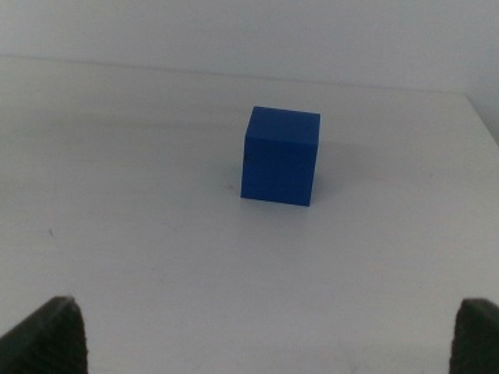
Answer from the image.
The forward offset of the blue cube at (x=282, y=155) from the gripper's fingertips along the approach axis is 299 millimetres.
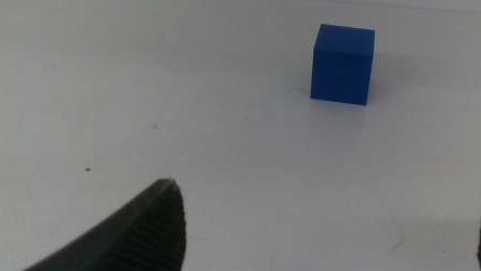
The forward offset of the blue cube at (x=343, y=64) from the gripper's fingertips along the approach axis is 299 millimetres.
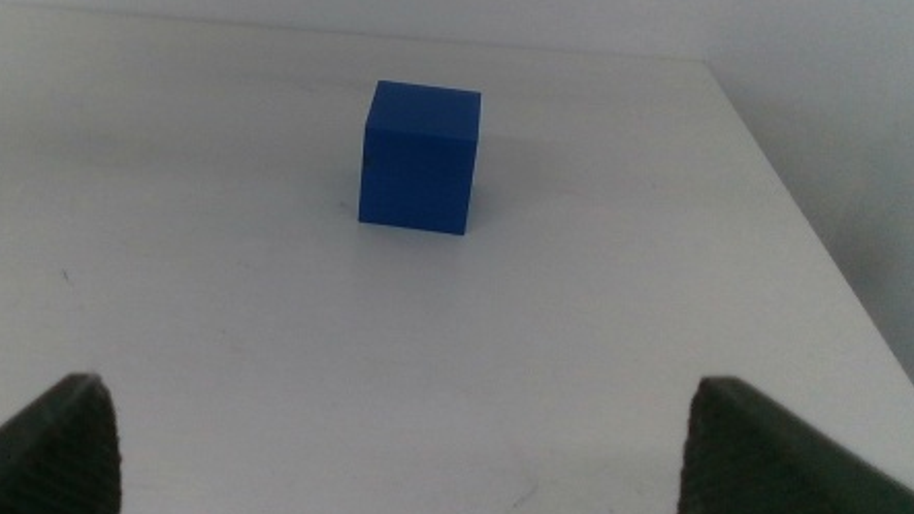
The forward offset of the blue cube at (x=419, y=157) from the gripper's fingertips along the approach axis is 300 millimetres.
